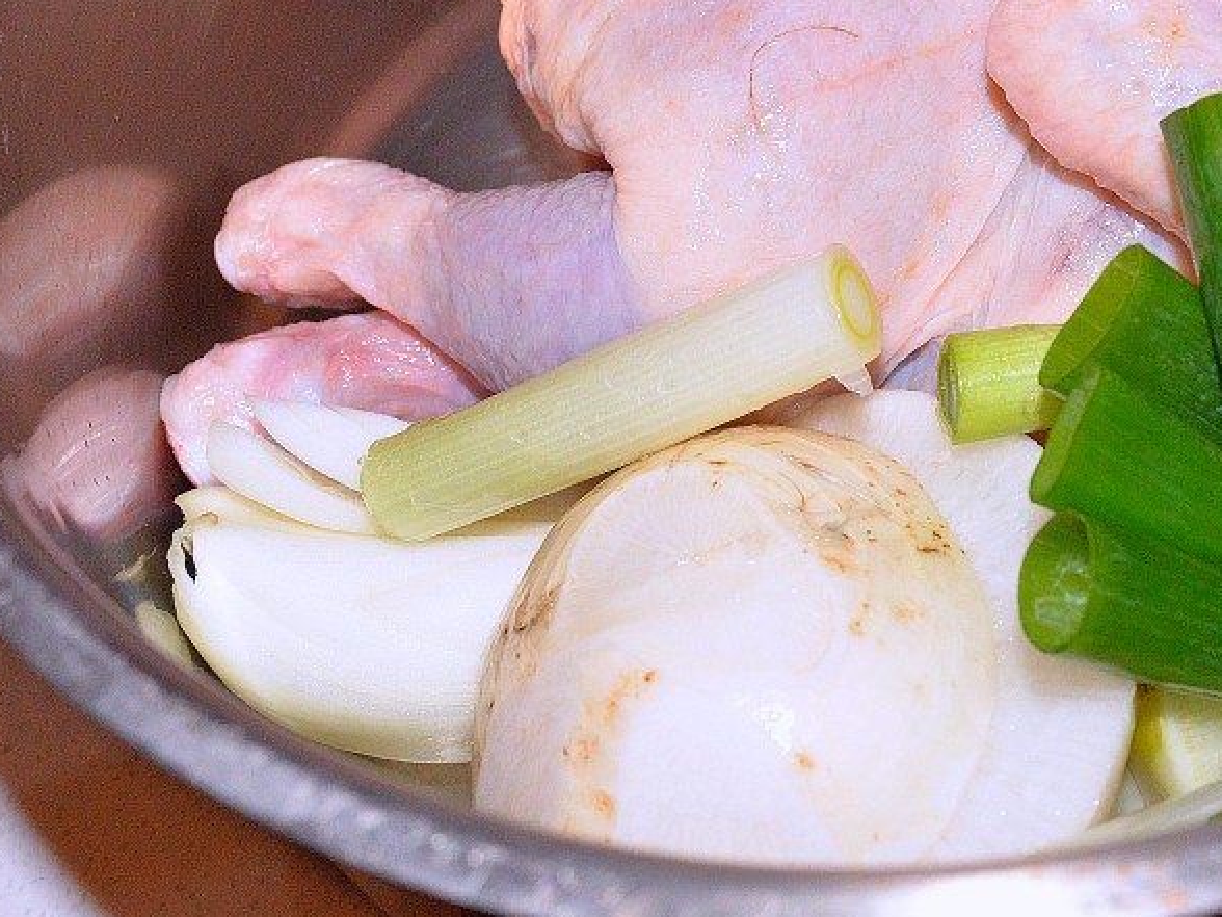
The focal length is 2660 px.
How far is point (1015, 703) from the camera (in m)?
0.409
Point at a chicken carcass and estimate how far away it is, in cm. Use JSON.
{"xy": [1015, 84], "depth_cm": 44.4}
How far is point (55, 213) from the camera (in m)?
0.458
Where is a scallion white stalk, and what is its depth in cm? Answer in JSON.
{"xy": [628, 398], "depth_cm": 43.5}
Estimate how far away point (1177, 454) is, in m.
0.403
